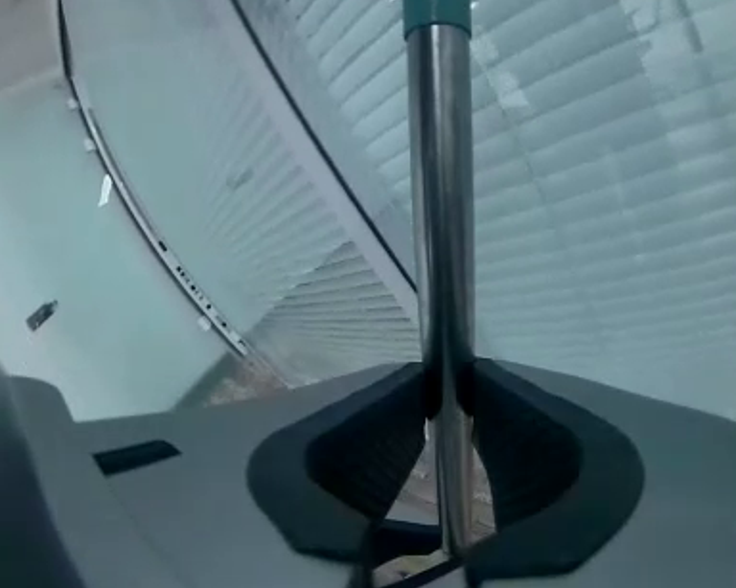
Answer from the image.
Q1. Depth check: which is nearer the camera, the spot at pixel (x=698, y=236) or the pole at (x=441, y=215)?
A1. the pole at (x=441, y=215)

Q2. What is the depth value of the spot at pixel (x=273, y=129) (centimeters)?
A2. 28.1 cm

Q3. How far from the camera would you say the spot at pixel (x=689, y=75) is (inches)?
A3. 2.4 in

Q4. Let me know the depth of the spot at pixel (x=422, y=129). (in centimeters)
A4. 7.7 cm

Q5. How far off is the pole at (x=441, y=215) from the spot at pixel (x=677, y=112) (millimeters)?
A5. 165 mm

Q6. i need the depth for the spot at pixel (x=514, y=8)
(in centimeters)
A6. 9.8 cm

